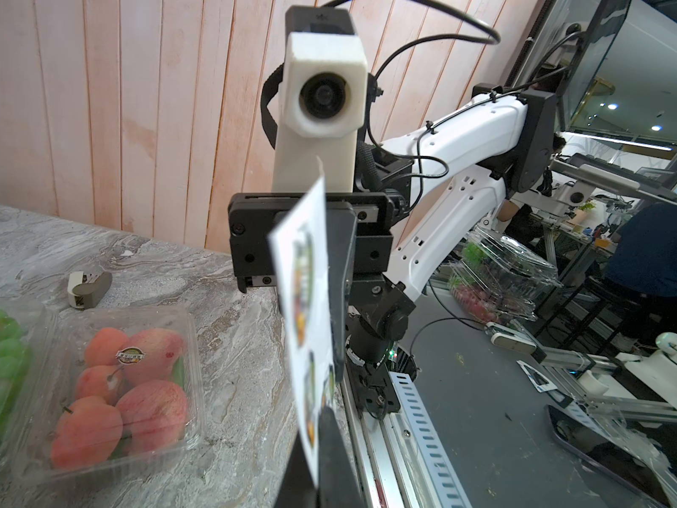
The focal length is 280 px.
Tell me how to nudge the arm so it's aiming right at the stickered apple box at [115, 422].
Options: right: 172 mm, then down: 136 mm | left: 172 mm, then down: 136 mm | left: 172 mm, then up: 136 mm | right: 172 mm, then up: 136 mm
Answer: left: 172 mm, then down: 136 mm
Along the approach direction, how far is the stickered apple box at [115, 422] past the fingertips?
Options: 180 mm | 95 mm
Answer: 95 mm
